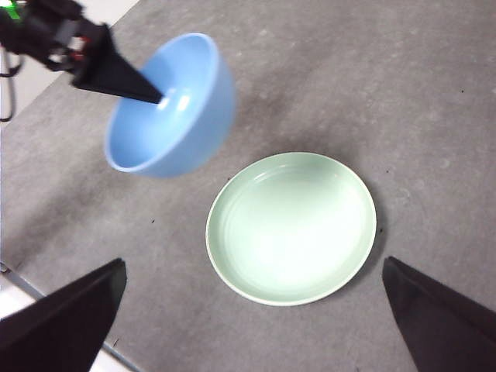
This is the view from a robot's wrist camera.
whats the distance to the blue bowl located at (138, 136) from the gripper fingers
Measure in mm. Answer in JSON. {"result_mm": 306}
Is the green plate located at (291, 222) still farther away than 490mm along the line the tool tip is pointing? Answer in JSON. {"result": false}
do i go right to grab the green plate? Answer in JSON. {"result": true}
